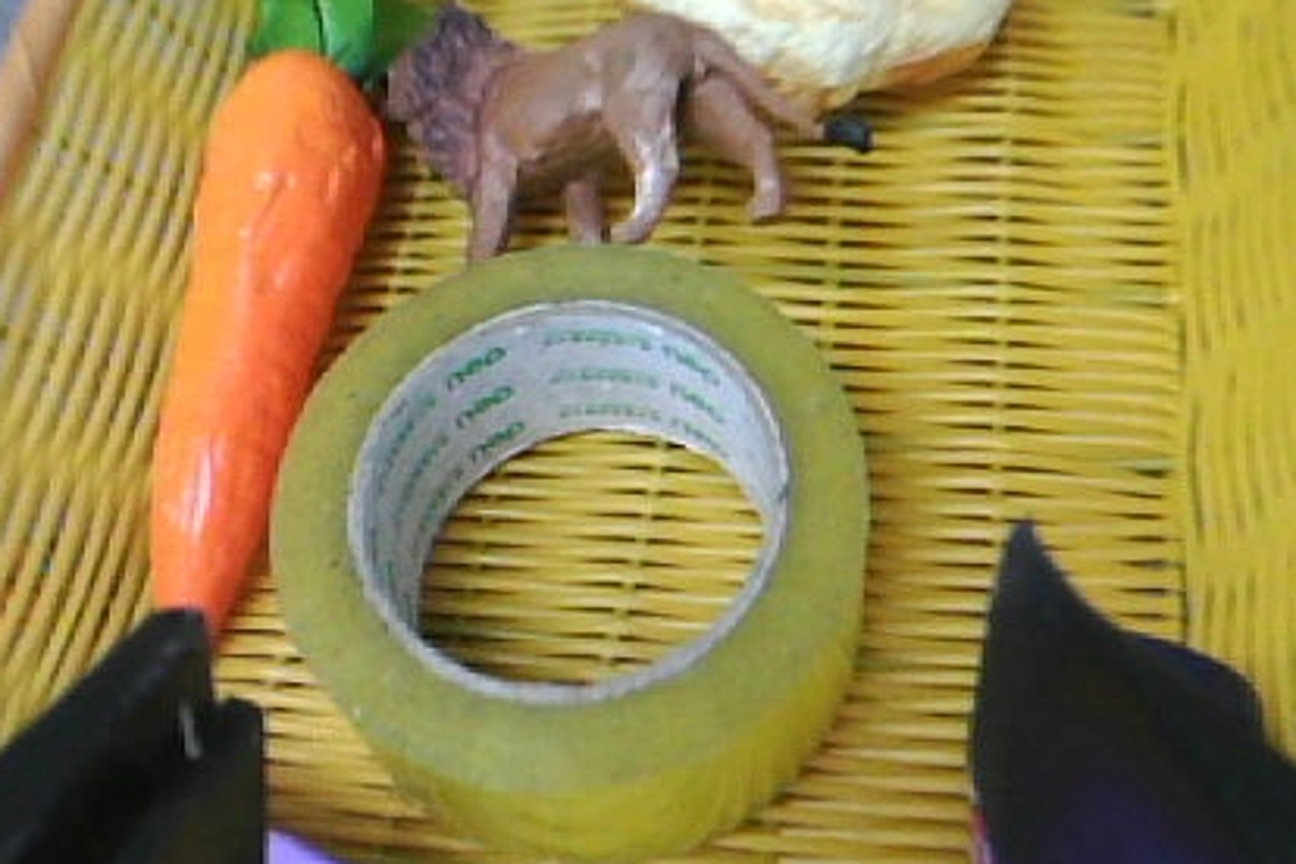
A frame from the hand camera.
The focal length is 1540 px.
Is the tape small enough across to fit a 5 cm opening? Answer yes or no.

no

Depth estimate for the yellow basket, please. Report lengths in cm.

34.7 cm

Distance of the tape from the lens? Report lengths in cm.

25.5 cm

